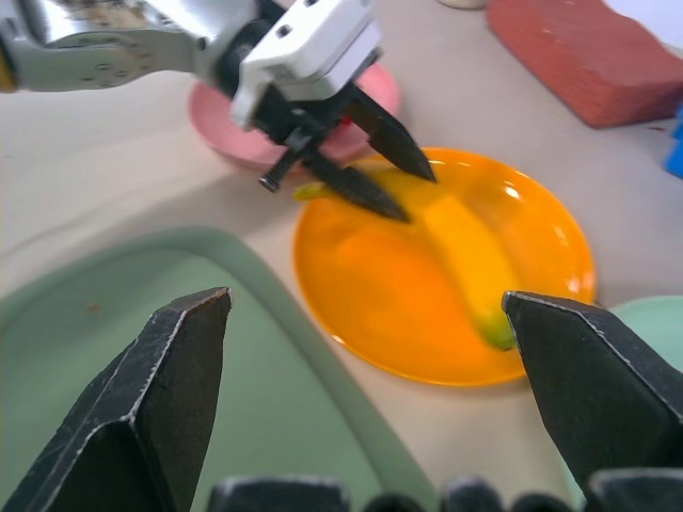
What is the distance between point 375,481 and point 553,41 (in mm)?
454

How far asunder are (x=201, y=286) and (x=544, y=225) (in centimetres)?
24.8

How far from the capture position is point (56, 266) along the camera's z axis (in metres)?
0.298

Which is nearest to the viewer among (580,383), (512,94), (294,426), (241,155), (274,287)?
(580,383)

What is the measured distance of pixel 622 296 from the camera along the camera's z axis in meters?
0.286

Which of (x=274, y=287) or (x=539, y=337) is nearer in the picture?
(x=539, y=337)

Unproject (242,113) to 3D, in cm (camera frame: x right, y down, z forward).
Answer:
(-5.0, -7.6, 22.2)

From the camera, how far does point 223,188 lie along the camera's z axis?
0.344 m

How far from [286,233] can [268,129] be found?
90 mm

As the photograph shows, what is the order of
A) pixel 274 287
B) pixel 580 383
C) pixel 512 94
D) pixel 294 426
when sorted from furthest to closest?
pixel 512 94 > pixel 274 287 > pixel 294 426 > pixel 580 383

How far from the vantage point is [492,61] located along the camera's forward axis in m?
0.483

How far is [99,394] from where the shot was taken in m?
0.061

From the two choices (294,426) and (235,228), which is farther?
(235,228)

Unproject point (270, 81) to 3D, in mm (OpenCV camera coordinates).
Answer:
(-32, -85, 203)

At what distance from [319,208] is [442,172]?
0.354 ft

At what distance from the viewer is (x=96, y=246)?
0.309 metres

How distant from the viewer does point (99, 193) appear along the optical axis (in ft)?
1.124

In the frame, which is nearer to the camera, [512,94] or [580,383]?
[580,383]

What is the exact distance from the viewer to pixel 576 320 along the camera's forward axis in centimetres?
7.6

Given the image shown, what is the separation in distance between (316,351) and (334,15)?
0.177 meters

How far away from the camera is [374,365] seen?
240 mm

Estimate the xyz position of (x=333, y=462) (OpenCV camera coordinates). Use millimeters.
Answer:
(-2, 107, 217)
